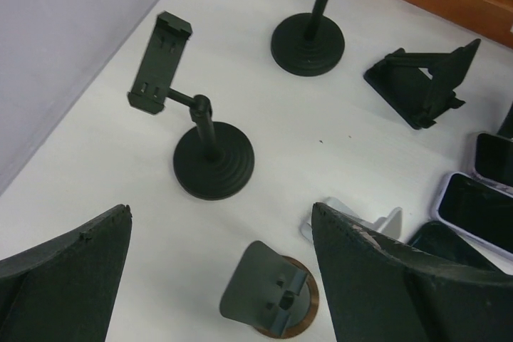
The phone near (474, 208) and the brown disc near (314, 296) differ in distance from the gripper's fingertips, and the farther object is the phone.
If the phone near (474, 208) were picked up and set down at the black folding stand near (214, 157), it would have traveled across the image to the left.
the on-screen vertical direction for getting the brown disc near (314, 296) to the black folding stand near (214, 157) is up
